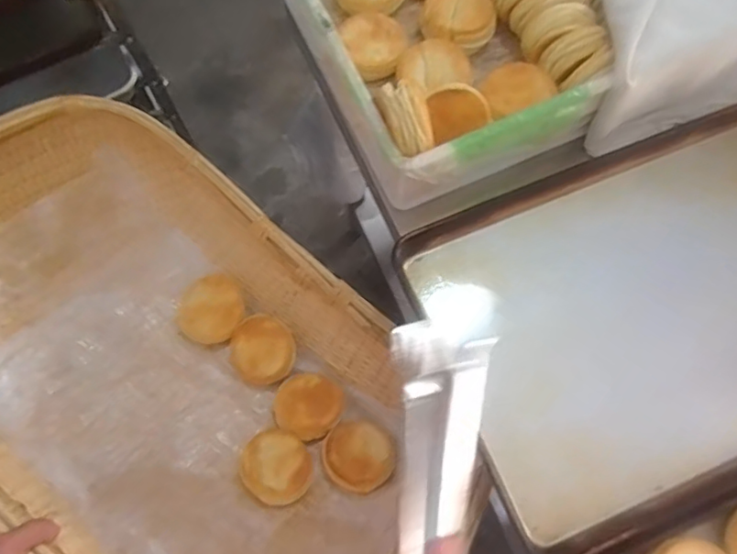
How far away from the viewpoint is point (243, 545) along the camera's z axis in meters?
0.789

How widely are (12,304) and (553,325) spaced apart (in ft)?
2.407

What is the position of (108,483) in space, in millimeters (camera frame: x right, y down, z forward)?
(-353, 281, 808)

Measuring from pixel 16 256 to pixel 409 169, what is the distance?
56.0 centimetres

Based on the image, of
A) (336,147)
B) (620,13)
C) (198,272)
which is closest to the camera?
(620,13)

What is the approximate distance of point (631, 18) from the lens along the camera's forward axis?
28.80 inches

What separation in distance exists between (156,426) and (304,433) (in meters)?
0.215

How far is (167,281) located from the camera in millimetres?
934

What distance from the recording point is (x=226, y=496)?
0.832 m

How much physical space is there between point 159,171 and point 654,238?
70.0cm

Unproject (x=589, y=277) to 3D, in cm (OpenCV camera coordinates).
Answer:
(27.4, 0.1, 73.7)

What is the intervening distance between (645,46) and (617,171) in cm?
15.6

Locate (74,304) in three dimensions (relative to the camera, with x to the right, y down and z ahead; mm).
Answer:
(-430, 40, 870)

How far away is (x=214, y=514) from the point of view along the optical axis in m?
0.813

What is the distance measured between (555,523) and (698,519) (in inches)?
5.75

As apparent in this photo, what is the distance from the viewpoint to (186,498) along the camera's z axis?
32.30 inches

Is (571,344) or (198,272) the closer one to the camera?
(571,344)

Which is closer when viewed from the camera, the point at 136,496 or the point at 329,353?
the point at 136,496

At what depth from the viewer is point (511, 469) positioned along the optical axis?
2.225 feet

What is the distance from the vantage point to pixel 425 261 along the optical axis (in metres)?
0.757

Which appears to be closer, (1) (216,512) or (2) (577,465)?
(2) (577,465)

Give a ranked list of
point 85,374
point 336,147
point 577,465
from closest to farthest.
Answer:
point 577,465 → point 85,374 → point 336,147

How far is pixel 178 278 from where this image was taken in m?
0.942
